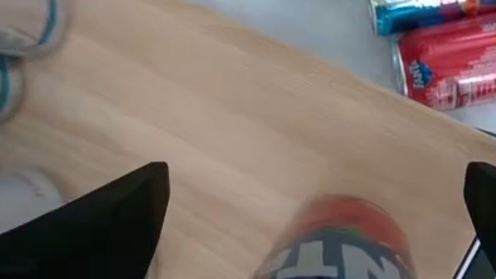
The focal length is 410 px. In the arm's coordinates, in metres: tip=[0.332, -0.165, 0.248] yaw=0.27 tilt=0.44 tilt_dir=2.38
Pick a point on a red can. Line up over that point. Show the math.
Red can: pixel (335, 268)
Spot straight below the gripper: (343, 149)
Offset right in the picture ≈ 0.005 m
Offset up in the picture ≈ -0.027 m
Picture right, in the arm's axes = (cos(yaw), sin(yaw)) = (cos(0.27), sin(0.27)) = (0.964, 0.267)
Picture up, in the arm's axes = (-sin(yaw), cos(yaw)) = (-0.267, 0.964)
Move = offset right * picture right + offset up * picture up = 0.005 * (0.964, 0.267) + (-0.027) * (-0.267, 0.964) = (0.012, -0.025) m
Target = tip + move = (0.332, -0.165) + (0.012, -0.025) = (0.344, -0.190) m
Distance to move = sqrt(0.012^2 + (-0.025)^2) = 0.028 m
Lined up to begin with (within 0.02 m)? 0.028 >= 0.02, so no
